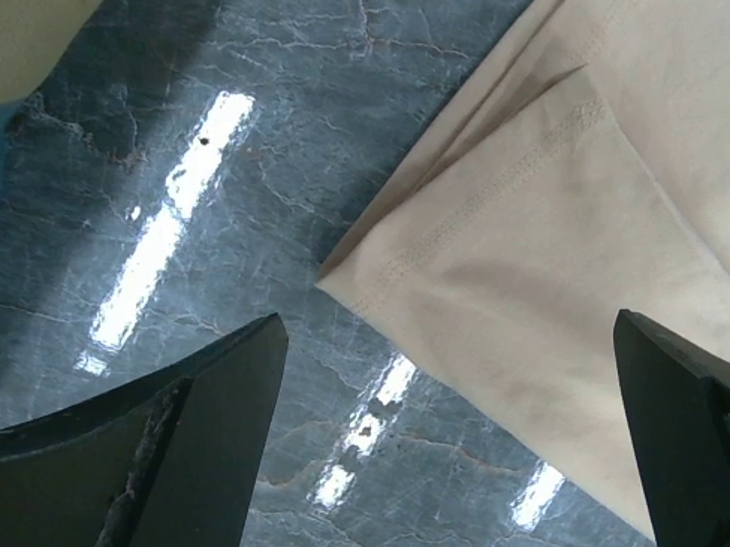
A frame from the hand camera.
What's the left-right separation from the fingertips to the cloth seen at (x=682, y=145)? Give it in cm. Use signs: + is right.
9.7
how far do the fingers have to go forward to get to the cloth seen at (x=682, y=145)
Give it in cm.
10.9
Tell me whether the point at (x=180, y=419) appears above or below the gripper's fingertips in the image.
below
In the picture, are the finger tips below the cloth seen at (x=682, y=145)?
yes
